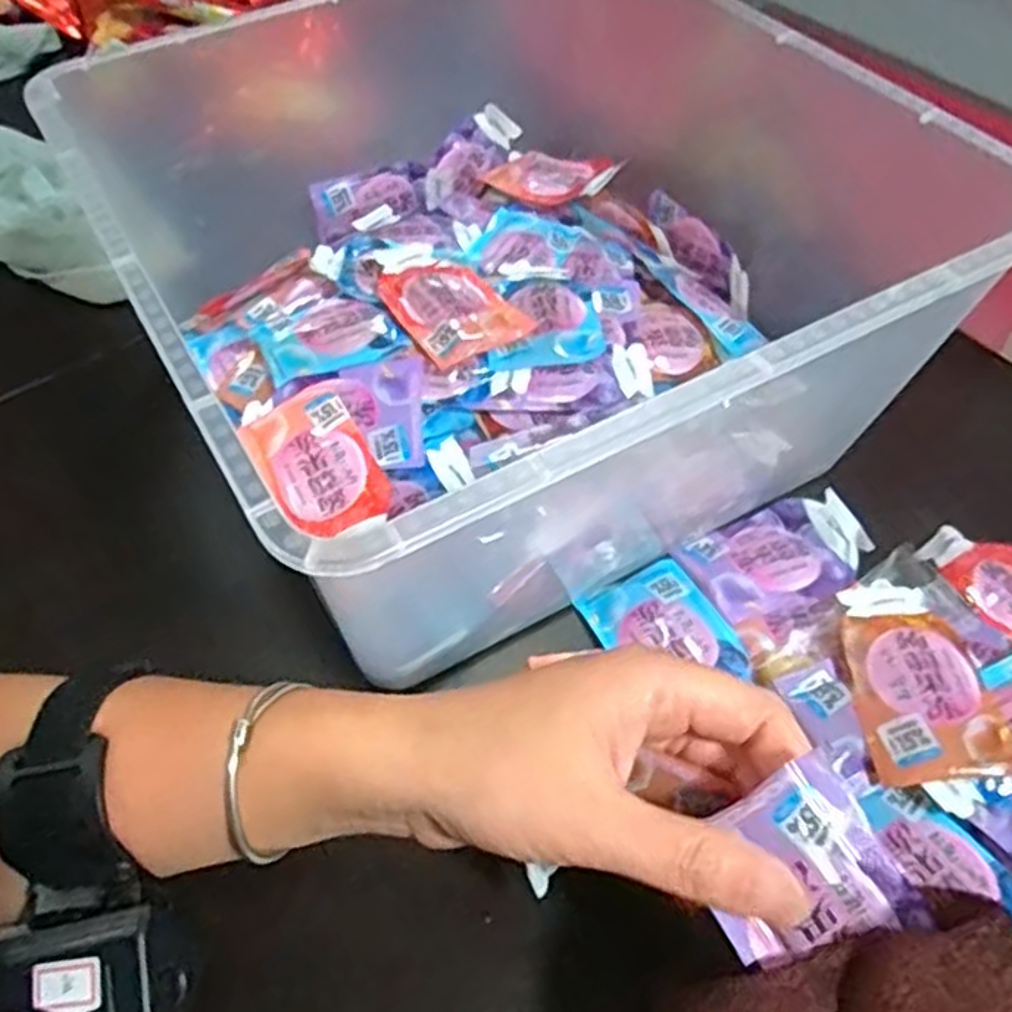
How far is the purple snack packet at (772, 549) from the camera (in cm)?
37.2
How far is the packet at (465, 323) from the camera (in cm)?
39.1
